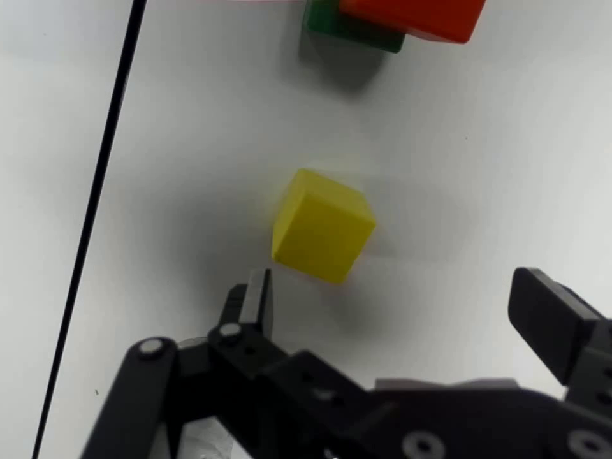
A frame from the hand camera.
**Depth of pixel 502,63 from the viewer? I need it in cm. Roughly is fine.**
27 cm

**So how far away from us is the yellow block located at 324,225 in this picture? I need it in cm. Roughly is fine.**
26 cm

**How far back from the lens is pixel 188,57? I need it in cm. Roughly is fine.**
26 cm

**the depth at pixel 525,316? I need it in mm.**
152 mm

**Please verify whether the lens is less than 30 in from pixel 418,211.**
yes

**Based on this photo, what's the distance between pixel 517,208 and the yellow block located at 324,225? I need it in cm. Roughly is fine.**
15 cm

